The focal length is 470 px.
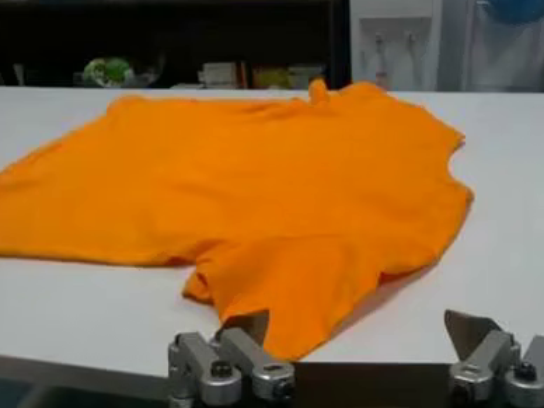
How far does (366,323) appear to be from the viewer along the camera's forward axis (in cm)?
32.3

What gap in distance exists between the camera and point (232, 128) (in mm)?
663

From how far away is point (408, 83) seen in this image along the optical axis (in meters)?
1.574

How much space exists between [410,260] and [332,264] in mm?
63

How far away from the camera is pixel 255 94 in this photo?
0.813 meters

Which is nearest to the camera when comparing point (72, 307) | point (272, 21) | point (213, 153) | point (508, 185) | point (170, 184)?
point (72, 307)

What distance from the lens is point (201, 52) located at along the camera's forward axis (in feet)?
6.832

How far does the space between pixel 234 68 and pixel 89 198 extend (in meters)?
1.559

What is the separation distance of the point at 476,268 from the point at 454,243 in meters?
0.038

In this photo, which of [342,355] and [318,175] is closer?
[342,355]

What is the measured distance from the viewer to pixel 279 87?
191.0 centimetres

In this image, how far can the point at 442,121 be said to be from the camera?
634mm

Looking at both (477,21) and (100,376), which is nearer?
(100,376)

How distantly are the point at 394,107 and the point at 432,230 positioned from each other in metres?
0.310

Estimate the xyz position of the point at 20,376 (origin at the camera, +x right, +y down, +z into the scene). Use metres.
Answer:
(-0.170, 0.118, 0.339)

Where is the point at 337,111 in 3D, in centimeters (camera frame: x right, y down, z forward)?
(9.6, -13.4, 67.0)

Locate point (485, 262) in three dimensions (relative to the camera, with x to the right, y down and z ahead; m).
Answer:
(0.177, 0.048, 0.362)

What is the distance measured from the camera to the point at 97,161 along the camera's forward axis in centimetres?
61.5

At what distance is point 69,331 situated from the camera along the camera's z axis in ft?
1.143

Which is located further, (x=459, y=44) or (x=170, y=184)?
(x=459, y=44)

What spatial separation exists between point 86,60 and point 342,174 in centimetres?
206.0

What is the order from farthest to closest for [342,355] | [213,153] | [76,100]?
1. [76,100]
2. [213,153]
3. [342,355]

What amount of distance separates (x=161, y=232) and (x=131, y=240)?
27mm
